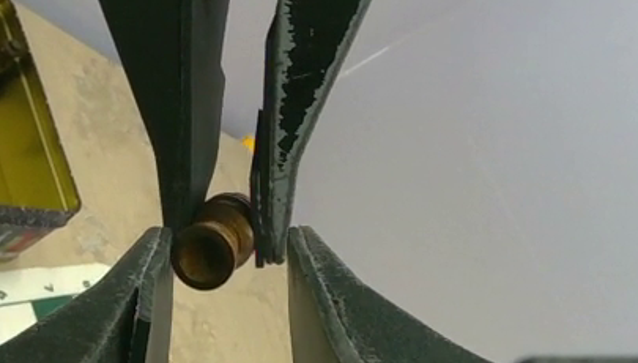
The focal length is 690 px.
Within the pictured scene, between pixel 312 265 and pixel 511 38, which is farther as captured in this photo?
pixel 511 38

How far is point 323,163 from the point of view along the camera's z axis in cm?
84.6

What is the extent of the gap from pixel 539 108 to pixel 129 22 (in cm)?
66.5

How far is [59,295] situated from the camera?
15.90 inches

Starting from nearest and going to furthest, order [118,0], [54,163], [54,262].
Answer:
[118,0] < [54,163] < [54,262]

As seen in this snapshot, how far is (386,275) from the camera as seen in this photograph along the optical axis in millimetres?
746

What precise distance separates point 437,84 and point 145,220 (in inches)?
16.06

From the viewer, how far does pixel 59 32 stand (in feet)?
1.88

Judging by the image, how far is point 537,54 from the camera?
768mm

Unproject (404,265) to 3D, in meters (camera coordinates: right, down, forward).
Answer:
(0.090, 0.092, 0.764)

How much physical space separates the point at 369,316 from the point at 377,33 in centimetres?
75.7

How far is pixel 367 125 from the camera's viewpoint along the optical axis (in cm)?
83.5

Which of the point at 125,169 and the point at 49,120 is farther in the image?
the point at 125,169

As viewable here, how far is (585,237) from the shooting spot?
694mm

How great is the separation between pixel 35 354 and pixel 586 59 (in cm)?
74.9

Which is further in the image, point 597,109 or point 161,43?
point 597,109

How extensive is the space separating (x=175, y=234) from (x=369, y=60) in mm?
720

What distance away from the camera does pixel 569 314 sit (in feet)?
2.23

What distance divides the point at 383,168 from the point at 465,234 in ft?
0.41

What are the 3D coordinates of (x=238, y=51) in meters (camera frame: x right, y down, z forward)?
(-0.091, -0.145, 0.755)

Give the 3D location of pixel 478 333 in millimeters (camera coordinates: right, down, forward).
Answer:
(157, 152, 711)

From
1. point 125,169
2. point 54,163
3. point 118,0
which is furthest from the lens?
point 125,169

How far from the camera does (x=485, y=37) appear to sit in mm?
802
